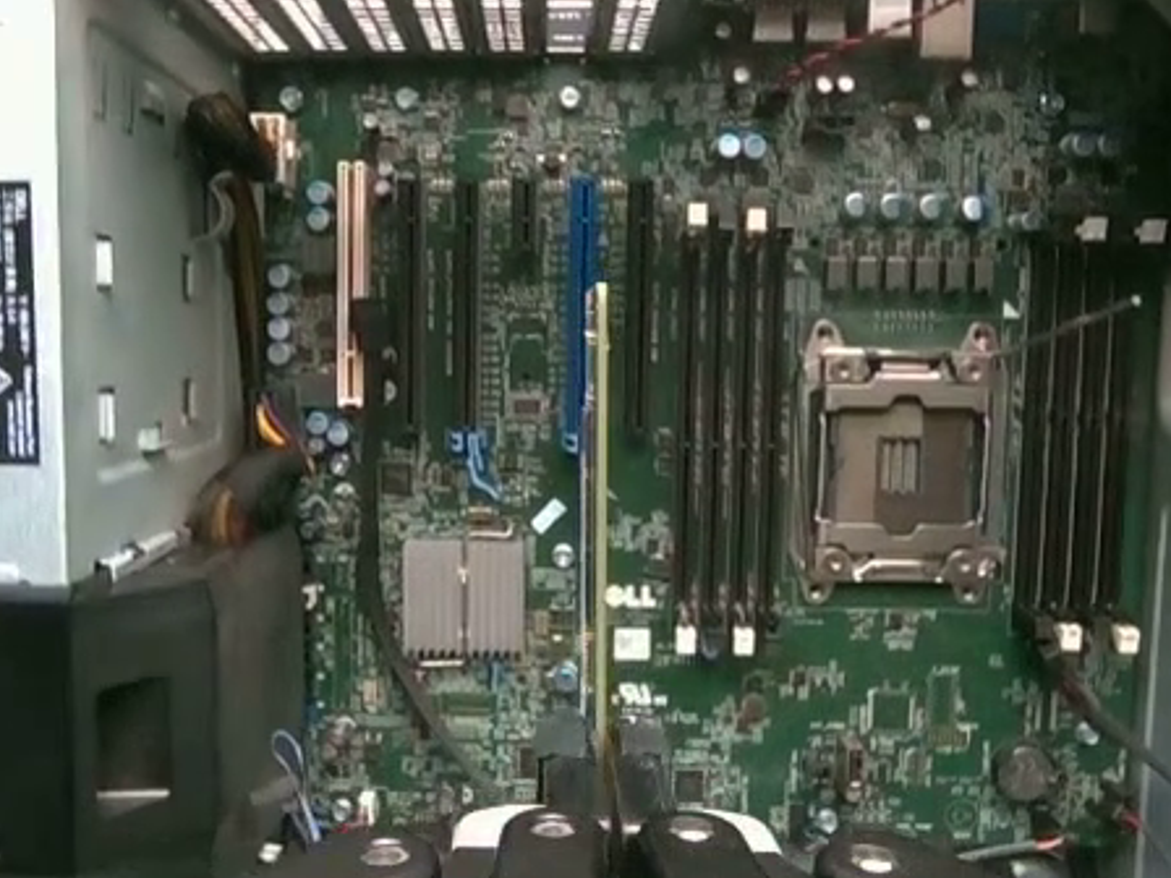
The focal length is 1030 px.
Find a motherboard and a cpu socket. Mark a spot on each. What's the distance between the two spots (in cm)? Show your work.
Motherboard: at (767, 364), depth ≈ 37.0 cm
Cpu socket: at (900, 427), depth ≈ 37.0 cm
Offset in the image plane ≈ 5.3 cm
Depth offset = 37.0 - 37.0 = 0.0 cm
Total distance = √(offset in the image plane² + depth offset²) = √(5.3² + 0.0²) = 5.3 cm
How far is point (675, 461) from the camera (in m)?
0.375
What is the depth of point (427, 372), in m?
0.377
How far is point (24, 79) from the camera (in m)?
0.229
